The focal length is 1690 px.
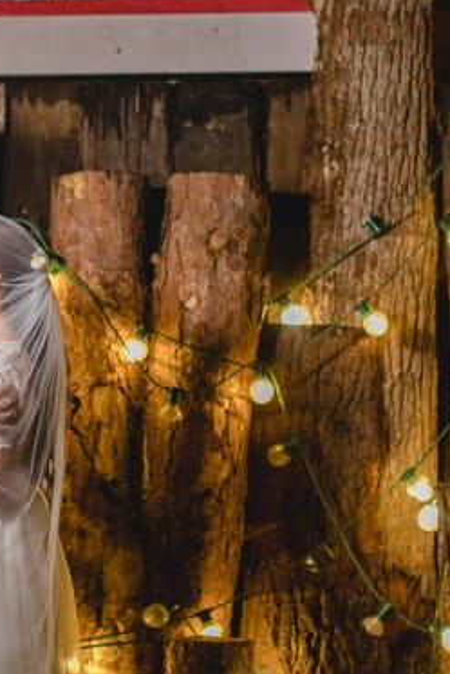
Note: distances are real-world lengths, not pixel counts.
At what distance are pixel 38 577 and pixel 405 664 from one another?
57.3 inches

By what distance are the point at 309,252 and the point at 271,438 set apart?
658mm

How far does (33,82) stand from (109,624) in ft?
6.24

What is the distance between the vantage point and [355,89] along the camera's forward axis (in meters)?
5.50

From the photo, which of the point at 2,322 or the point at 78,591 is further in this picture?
the point at 78,591

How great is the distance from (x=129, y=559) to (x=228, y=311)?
0.81m

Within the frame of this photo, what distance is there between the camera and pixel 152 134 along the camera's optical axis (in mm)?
5763

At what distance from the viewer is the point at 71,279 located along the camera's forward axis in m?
5.20

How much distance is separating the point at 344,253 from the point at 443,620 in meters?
1.18

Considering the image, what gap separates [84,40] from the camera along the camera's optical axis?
5757 millimetres

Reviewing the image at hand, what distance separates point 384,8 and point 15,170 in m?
1.39

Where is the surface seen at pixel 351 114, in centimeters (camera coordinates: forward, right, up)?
(551, 41, 72)

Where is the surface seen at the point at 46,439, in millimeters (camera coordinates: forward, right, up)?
(4422, -466, -268)

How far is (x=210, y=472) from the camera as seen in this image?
17.1 feet

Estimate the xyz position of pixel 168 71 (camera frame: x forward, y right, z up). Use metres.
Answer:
(5.73, -0.19, 0.91)

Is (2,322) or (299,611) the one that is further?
(299,611)

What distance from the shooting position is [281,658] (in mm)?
5326

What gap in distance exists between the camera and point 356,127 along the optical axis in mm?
5499

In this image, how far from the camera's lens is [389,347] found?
545 centimetres

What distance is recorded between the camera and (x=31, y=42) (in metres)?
5.78

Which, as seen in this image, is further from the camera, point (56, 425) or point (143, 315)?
point (143, 315)
